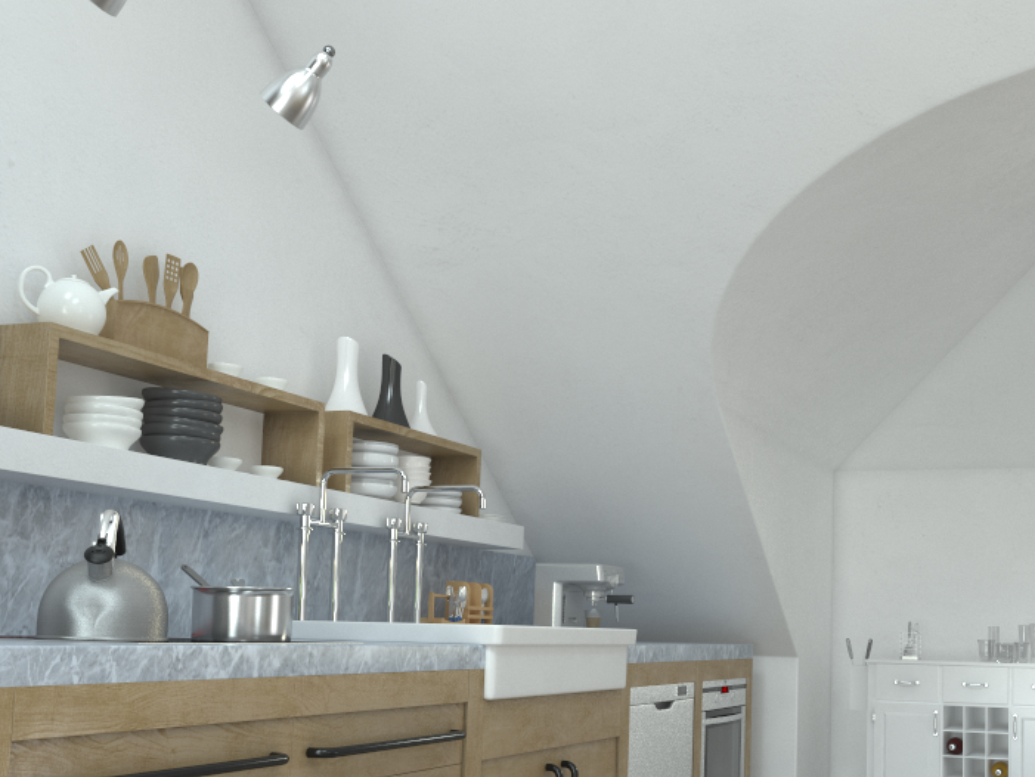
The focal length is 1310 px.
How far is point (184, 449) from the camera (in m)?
3.53
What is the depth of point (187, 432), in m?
3.52
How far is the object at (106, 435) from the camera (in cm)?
329.6
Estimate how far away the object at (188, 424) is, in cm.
357.0
